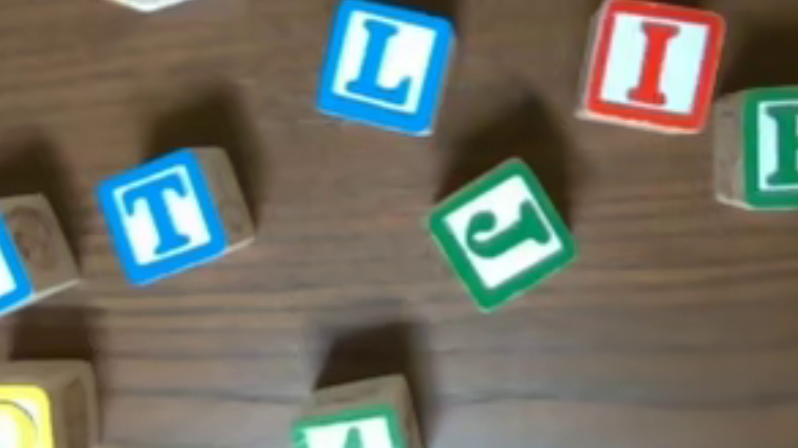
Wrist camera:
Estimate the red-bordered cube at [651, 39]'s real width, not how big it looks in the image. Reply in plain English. The red-bordered cube at [651, 39] is roughly 3.1 cm across.
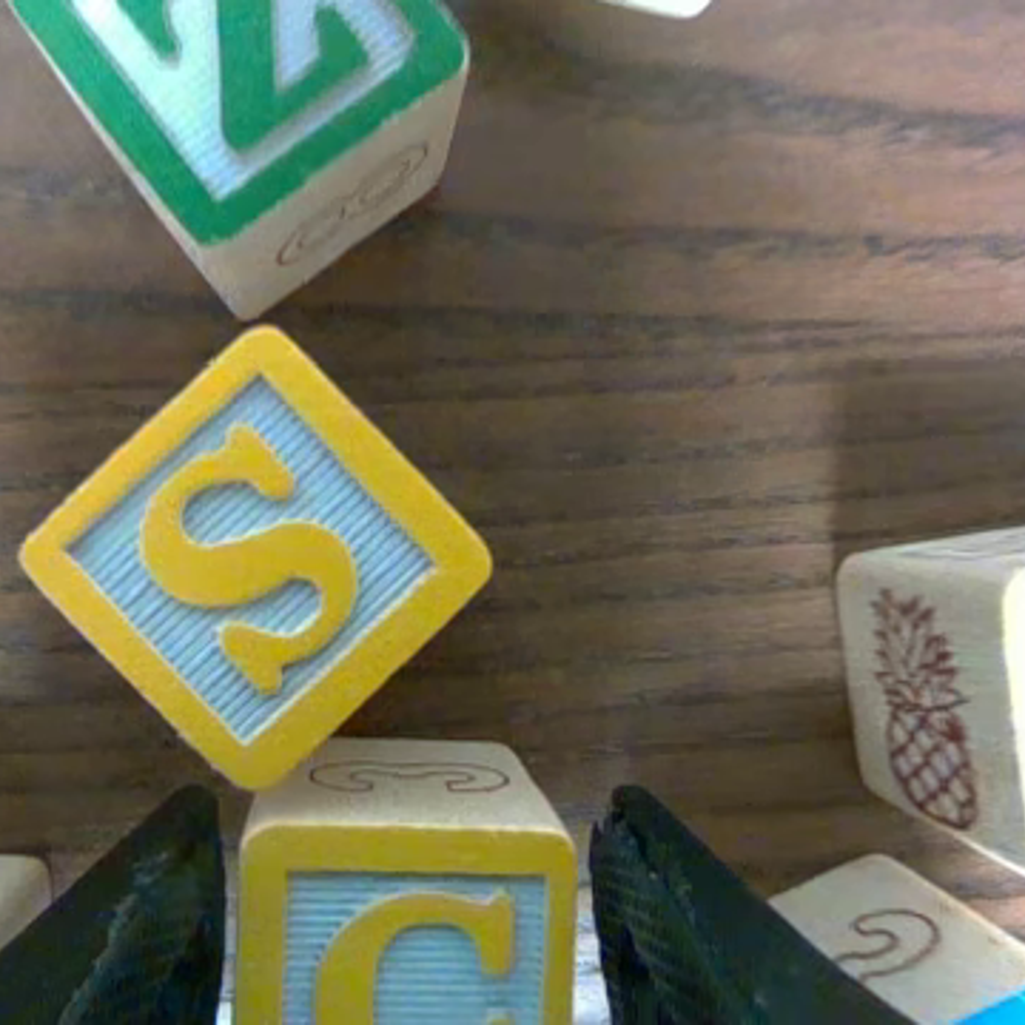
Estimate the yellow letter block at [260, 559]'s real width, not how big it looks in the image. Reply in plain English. The yellow letter block at [260, 559] is roughly 2.9 cm across.
